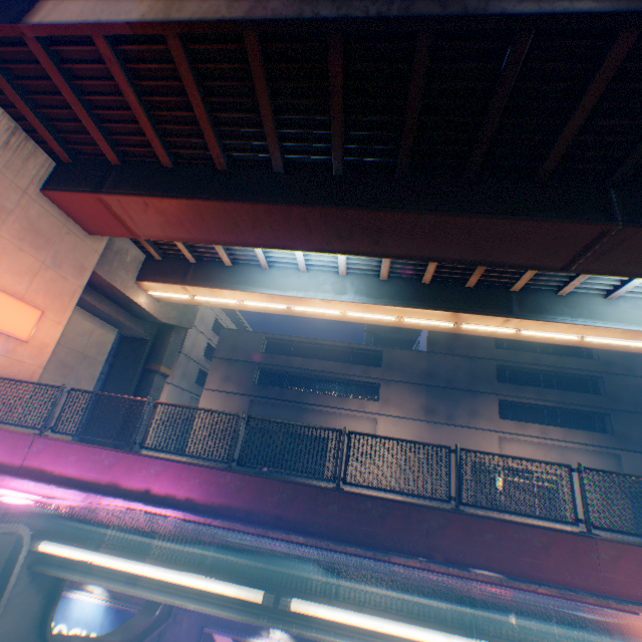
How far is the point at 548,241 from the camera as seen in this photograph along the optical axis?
855 cm

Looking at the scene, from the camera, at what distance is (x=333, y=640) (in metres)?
2.55

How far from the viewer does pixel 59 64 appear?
7.96m

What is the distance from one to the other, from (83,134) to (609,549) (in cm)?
1631

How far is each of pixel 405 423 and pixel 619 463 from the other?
52.1 ft

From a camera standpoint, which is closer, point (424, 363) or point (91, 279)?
point (91, 279)

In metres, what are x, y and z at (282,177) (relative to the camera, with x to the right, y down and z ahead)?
(-1.12, -4.19, 9.34)

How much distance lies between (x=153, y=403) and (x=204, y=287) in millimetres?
7315

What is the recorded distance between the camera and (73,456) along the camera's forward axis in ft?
24.2

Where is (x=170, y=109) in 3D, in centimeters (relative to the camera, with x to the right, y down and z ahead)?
(-406, -568, 864)

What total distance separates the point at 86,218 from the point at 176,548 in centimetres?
1170

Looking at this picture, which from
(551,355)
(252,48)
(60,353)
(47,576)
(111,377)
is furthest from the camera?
(551,355)

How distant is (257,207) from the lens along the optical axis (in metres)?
9.08

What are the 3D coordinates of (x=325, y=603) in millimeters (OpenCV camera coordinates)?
(39, 2424, 2756)

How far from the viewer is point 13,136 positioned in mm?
9070

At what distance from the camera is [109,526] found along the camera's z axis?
3072mm

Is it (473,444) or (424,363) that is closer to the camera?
(473,444)

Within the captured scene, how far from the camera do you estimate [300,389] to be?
96.6 ft

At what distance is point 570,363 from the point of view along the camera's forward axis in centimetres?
2734

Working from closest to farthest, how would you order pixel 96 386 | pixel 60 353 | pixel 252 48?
pixel 252 48 → pixel 60 353 → pixel 96 386

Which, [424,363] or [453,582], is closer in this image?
[453,582]

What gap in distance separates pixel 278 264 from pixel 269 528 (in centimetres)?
1066

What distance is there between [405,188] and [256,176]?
4.32m
